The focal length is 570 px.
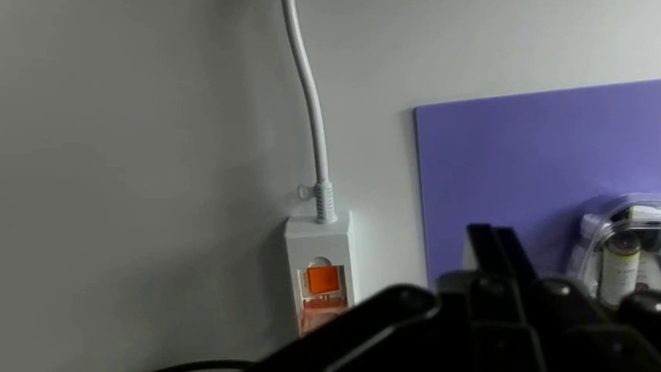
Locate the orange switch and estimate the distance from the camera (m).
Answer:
[323, 279], 0.412 m

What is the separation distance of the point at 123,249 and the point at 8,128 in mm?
115

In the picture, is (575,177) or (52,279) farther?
(52,279)

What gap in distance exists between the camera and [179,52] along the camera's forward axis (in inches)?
15.89

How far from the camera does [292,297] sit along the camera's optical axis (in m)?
0.459

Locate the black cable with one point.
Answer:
(204, 366)

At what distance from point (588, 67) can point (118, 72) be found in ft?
1.080

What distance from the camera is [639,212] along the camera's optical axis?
15.42 inches

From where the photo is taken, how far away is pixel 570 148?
40.5 centimetres

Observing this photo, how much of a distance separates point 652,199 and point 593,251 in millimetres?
64

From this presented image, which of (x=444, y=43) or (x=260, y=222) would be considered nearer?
(x=444, y=43)

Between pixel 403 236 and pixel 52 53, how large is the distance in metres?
0.277

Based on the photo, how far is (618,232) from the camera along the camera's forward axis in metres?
0.393

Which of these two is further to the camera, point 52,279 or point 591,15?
point 52,279

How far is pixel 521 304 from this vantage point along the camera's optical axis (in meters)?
0.118

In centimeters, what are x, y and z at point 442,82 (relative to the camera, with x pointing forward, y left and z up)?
(39.7, -8.0, 7.4)

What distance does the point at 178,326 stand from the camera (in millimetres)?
473

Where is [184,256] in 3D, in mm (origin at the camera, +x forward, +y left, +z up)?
(452, 112, -55)

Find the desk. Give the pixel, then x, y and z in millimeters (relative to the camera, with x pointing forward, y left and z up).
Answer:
[88, 152], at (430, 172, 24)

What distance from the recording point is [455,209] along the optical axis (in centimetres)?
42.5
